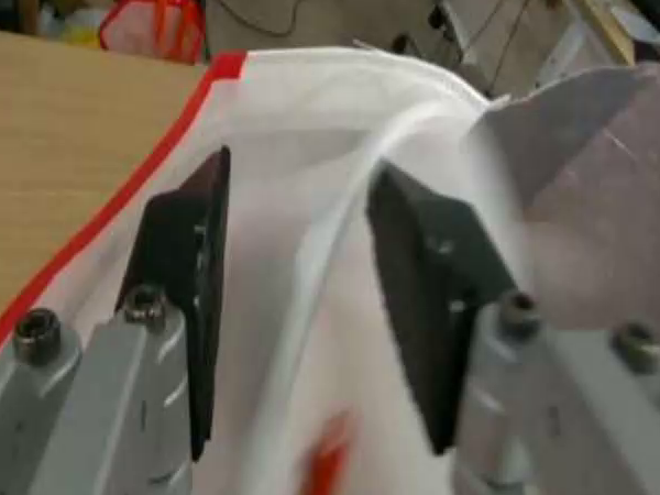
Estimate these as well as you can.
Input: The point at x=0, y=183 and the point at x=344, y=35: which of them is farther from the lens?
Output: point at x=344, y=35
Input: How far back from the lens is the point at x=485, y=312? Measure in metres. Round it.
Output: 0.09
Input: Compare the depth of the point at x=569, y=157 and the point at x=113, y=105; which is closer to the camera?
Output: point at x=569, y=157
Input: Report the point-to-point distance between the point at x=0, y=183 and the point at x=414, y=4. Measure in metres. Round it.
Output: 2.62
